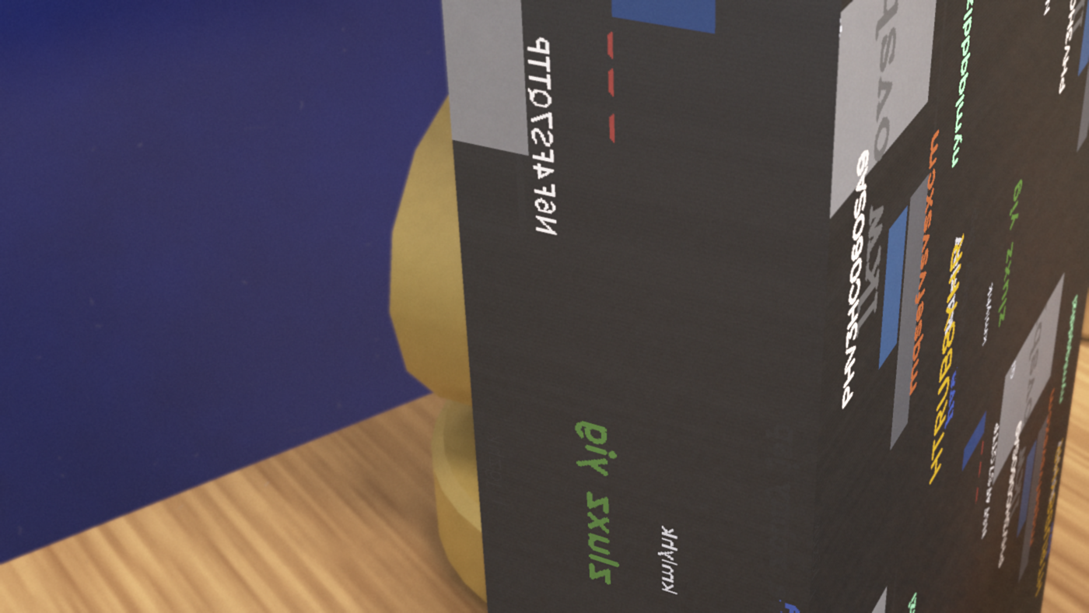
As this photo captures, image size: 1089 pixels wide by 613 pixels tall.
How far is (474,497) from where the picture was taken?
50.2 cm

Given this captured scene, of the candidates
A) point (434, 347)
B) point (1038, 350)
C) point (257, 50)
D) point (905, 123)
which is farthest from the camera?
point (257, 50)

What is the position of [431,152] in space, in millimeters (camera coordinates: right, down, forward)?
(-32, -43, 478)

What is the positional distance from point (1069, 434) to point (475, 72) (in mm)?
405

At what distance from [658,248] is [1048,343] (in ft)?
0.571

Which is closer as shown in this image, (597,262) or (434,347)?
(597,262)

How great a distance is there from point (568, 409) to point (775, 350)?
0.037 m

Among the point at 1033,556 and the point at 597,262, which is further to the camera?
the point at 1033,556

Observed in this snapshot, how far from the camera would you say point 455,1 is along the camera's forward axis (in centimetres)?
22.1

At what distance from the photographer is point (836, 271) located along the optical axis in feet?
0.711

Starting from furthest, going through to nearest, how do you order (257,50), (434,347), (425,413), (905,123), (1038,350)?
(257,50) > (425,413) > (434,347) > (1038,350) > (905,123)

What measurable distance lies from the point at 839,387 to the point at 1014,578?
0.193 metres

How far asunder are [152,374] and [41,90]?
15.7cm

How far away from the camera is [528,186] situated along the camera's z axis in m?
0.230

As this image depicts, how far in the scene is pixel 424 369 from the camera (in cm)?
49.9

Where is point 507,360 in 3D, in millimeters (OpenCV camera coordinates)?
(-5, 8, 247)

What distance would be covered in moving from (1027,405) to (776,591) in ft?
0.461

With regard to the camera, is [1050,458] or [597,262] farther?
[1050,458]

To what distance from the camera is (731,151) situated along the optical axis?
0.211 metres

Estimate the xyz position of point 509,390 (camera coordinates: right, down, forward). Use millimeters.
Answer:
(-5, 12, 250)

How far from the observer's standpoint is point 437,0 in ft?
2.687

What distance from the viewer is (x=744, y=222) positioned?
215 millimetres

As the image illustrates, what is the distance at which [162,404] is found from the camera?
0.826 metres
